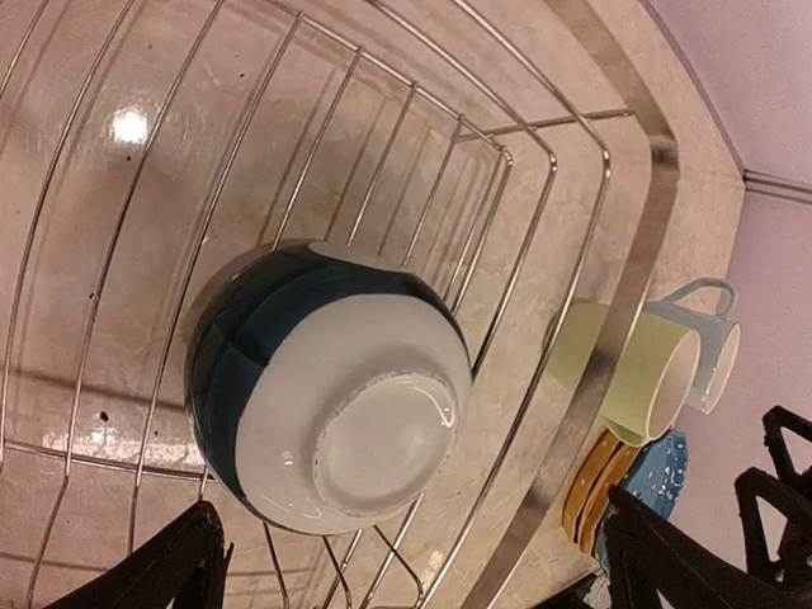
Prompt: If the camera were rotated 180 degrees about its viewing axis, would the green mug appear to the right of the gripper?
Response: No.

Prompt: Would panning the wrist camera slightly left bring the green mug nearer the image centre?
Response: No.

